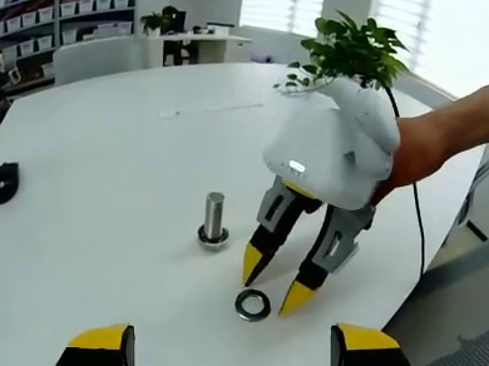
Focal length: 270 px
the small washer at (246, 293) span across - 34 millimeters
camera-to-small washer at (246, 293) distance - 262 millimeters
